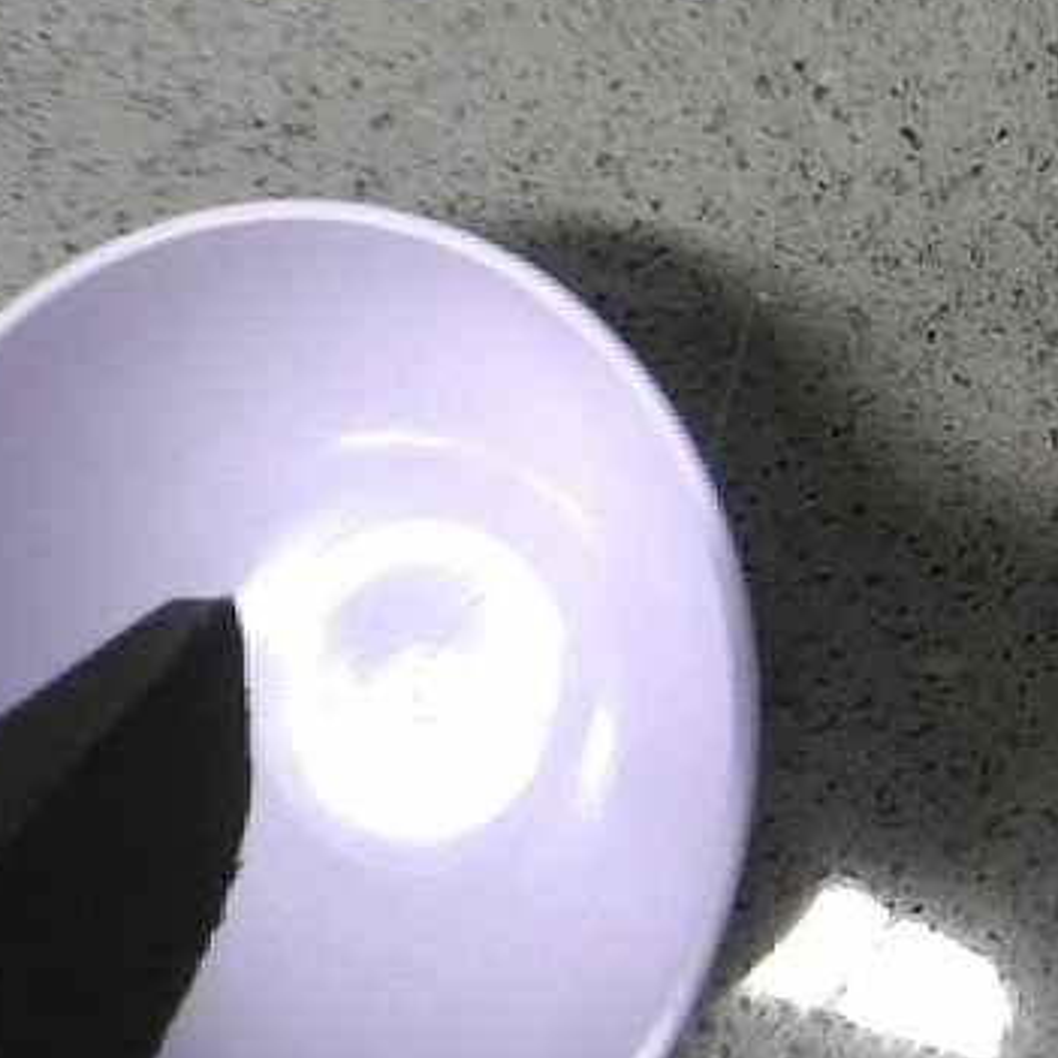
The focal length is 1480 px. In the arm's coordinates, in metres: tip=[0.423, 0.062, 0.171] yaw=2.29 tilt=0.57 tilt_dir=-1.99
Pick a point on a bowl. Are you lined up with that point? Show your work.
Bowl: pixel (342, 417)
Where the gripper would land: (893, 642)
Error right in the picture ≈ -0.084 m
Error up in the picture ≈ 0.033 m
Picture right, in the arm's axes = (cos(yaw), sin(yaw)) = (cos(2.29), sin(2.29)) = (-0.659, 0.752)
Picture up, in the arm's axes = (-sin(yaw), cos(yaw)) = (-0.752, -0.659)
Move = error right · picture right + error up · picture up = -0.084 · (-0.659, 0.752) + 0.033 · (-0.752, -0.659) = (0.031, -0.085) m
Target = tip + move = (0.423, 0.062) + (0.031, -0.085) = (0.454, -0.023) m
Distance to move = √(0.031² + (-0.085)²) = 0.090 m
Lined up (within 0.02 m)? 0.090 ≥ 0.02, so no
